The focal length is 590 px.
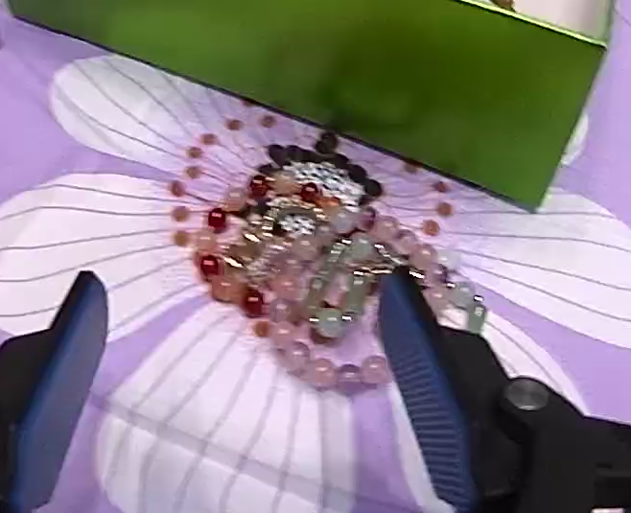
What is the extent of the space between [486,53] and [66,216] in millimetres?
152

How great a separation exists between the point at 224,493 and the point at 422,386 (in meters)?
0.083

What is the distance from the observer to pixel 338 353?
17.5 cm

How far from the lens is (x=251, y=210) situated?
20.1 centimetres

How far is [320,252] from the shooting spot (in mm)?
182

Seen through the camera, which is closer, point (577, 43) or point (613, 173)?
point (577, 43)

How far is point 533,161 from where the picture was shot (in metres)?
0.183

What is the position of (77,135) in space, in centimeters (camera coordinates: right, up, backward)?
(-9.5, 4.6, -21.9)

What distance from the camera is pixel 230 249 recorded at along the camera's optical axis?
0.192 meters

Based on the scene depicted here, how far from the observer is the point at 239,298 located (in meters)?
0.184

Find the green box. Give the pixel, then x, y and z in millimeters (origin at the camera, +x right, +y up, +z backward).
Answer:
(255, 17), at (-20, 81, -188)

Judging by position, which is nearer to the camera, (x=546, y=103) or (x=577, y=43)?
(x=577, y=43)

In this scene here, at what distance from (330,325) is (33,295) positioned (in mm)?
98

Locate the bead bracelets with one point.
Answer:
[313, 267]

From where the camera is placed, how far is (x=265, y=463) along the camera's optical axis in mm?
158

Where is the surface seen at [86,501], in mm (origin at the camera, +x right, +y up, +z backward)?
(-61, -73, -149)

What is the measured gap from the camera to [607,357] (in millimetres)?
173

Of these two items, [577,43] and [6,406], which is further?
[577,43]

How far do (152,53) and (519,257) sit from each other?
6.61 inches
